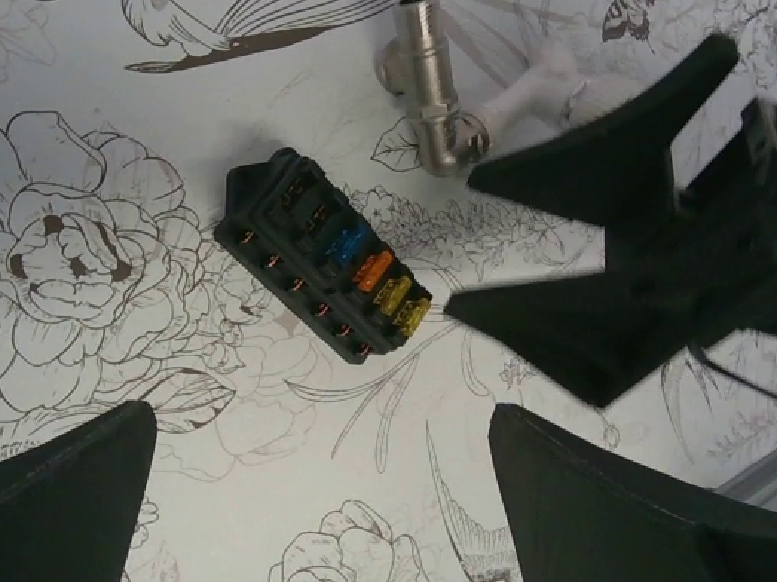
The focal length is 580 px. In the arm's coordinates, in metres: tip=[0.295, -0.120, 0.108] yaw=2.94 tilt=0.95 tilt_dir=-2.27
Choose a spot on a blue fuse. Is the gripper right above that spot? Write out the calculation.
Blue fuse: at (349, 241)
Where the gripper would land: (168, 372)
Gap right in the picture: about 0.066 m
Gap up in the picture: about 0.053 m
Picture right, in the arm's axes = (cos(yaw), sin(yaw)) = (cos(2.94), sin(2.94)) = (-0.980, 0.200)
Picture up, in the arm's axes = (-sin(yaw), cos(yaw)) = (-0.200, -0.980)
Move = gap right * picture right + gap up * picture up = 0.066 * (-0.980, 0.200) + 0.053 * (-0.200, -0.980) = (-0.075, -0.039) m
New position = tip + move = (0.295, -0.120) + (-0.075, -0.039) = (0.220, -0.159) m
Distance to move = sqrt((-0.075)^2 + (-0.039)^2) = 0.085 m
Lined up (within 0.02 m)? 0.085 >= 0.02, so no
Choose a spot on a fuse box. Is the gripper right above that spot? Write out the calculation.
Fuse box: at (290, 226)
Where the gripper would land: (168, 372)
Gap right in the picture: about 0.041 m
Gap up in the picture: about 0.058 m
Picture right, in the arm's axes = (cos(yaw), sin(yaw)) = (cos(2.94), sin(2.94)) = (-0.980, 0.200)
Picture up, in the arm's axes = (-sin(yaw), cos(yaw)) = (-0.200, -0.980)
Move = gap right * picture right + gap up * picture up = 0.041 * (-0.980, 0.200) + 0.058 * (-0.200, -0.980) = (-0.052, -0.049) m
New position = tip + move = (0.295, -0.120) + (-0.052, -0.049) = (0.243, -0.169) m
Distance to move = sqrt((-0.052)^2 + (-0.049)^2) = 0.071 m
Lined up (within 0.02 m)? 0.071 >= 0.02, so no
